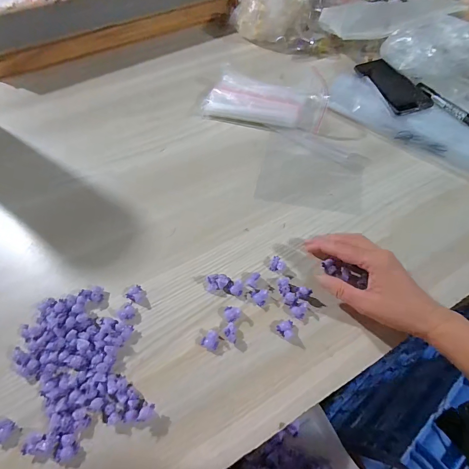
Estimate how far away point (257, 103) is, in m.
0.50
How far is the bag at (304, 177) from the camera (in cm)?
46.9
